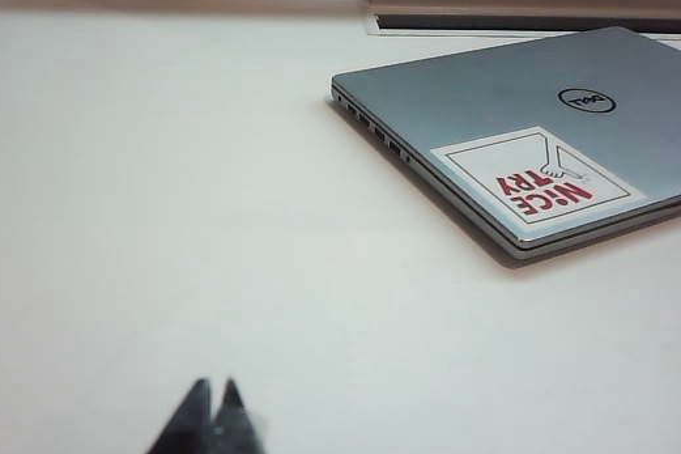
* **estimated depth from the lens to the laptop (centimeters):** 40
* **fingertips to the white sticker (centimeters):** 32
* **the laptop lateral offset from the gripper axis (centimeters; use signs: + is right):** 19
